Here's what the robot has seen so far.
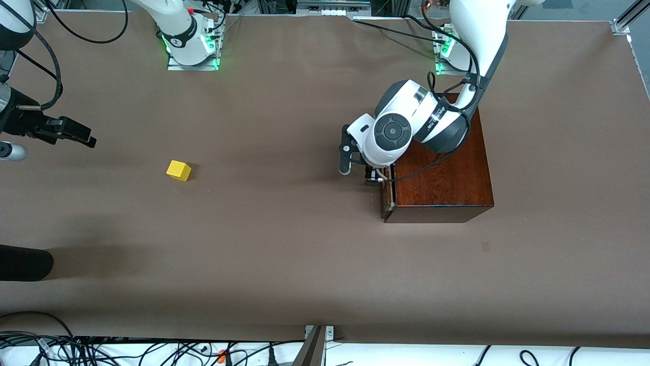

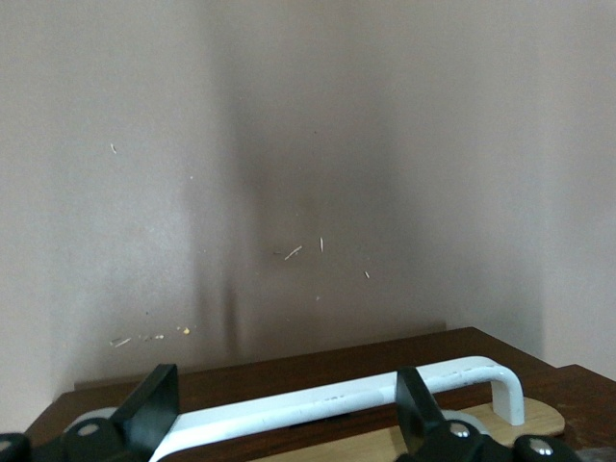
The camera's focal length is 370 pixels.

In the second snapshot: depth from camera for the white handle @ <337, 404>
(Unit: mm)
152
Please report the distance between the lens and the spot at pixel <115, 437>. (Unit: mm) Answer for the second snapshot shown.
106
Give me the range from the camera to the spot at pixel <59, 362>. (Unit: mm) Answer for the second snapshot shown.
263
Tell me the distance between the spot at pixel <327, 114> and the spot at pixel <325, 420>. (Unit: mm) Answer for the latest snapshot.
219
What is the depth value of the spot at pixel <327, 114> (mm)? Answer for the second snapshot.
296
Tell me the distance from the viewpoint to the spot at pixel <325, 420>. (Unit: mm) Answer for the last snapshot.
186
